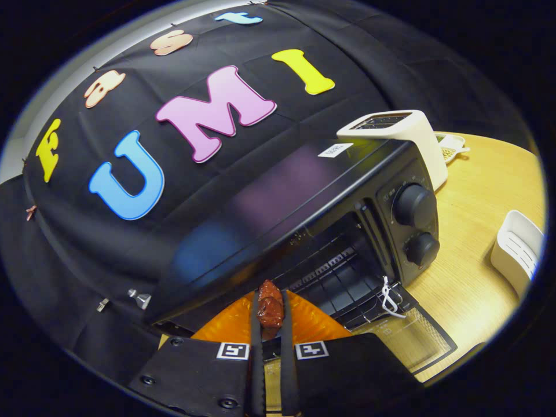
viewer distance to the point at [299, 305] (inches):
4
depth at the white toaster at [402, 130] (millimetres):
204
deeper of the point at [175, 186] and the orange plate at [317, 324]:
point at [175, 186]
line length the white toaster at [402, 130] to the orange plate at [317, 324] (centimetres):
28
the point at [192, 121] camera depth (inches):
22
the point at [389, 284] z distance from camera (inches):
7
